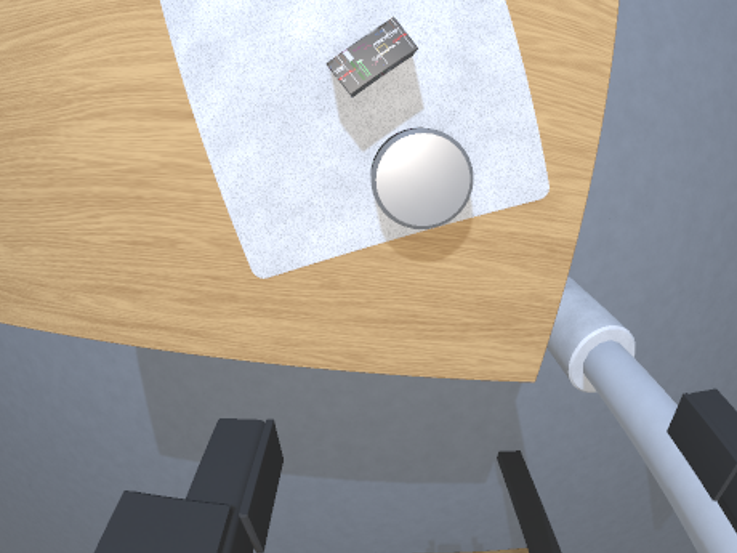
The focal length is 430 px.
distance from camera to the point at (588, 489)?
183.2cm
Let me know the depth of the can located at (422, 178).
33.8cm
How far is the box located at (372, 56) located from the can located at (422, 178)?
10.6cm
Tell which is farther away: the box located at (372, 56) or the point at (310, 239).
the point at (310, 239)
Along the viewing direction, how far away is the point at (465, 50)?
33.0cm
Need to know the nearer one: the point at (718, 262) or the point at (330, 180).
the point at (330, 180)
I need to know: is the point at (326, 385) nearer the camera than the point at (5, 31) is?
no
